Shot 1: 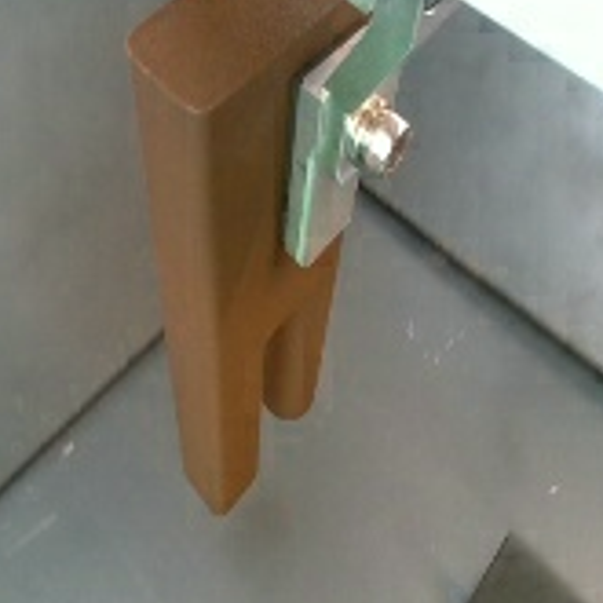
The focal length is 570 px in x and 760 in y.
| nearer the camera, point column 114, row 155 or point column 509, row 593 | point column 509, row 593 |
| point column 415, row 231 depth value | 41.7 centimetres |
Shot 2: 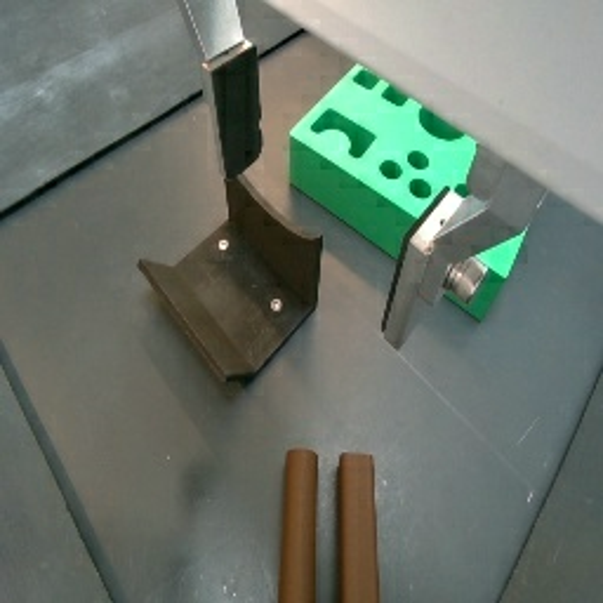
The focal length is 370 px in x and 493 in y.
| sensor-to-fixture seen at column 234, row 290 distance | 34.2 centimetres |
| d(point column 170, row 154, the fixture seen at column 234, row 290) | 18.2 centimetres |
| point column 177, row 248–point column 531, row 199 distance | 33.8 centimetres |
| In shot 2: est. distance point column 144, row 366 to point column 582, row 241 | 45.0 centimetres |
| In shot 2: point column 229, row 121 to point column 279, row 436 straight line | 19.2 centimetres |
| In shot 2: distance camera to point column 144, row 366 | 31.3 centimetres |
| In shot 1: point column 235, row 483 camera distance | 22.0 centimetres |
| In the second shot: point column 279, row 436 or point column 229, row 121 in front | point column 229, row 121 |
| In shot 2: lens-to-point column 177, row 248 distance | 37.2 centimetres |
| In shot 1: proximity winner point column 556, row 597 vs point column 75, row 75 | point column 556, row 597 |
